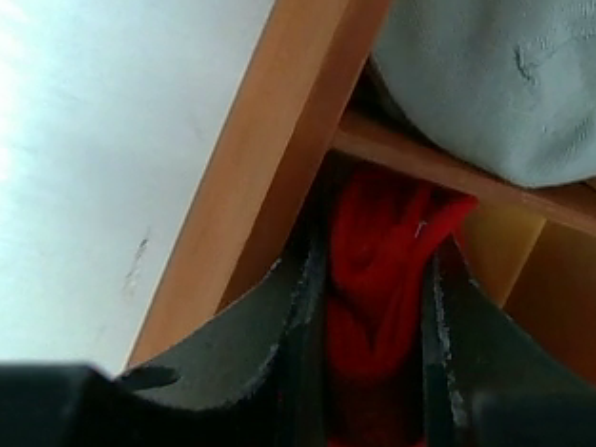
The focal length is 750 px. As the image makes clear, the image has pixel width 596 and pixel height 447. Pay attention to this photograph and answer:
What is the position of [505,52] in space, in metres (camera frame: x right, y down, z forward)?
(0.035, -0.029, 0.123)

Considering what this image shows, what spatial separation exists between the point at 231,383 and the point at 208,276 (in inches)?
2.50

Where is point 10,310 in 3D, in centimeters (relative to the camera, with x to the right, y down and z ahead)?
(-6.1, 1.8, 17.3)

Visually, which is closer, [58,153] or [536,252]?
[58,153]

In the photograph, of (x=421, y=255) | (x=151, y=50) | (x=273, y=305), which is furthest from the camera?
(x=151, y=50)

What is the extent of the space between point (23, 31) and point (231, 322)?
8.3 centimetres

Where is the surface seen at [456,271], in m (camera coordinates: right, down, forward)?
(0.025, 0.007, 0.115)

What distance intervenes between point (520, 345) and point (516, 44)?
5.8cm

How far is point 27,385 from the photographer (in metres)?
0.04

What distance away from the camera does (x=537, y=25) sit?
12.1 centimetres

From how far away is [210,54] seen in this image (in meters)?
0.16

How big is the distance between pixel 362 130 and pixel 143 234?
65mm

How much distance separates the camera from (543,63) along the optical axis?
123mm

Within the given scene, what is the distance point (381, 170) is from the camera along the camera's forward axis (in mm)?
138

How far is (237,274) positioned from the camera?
126 millimetres

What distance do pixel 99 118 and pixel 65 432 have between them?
12.9 cm

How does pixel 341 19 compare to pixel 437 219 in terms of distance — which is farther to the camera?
pixel 437 219

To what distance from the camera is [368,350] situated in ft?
0.42

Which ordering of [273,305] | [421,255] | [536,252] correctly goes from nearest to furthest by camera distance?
[273,305]
[421,255]
[536,252]

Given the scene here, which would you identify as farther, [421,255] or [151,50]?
[151,50]

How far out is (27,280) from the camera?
170 mm

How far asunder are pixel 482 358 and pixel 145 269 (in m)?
0.11

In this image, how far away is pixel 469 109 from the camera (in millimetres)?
128
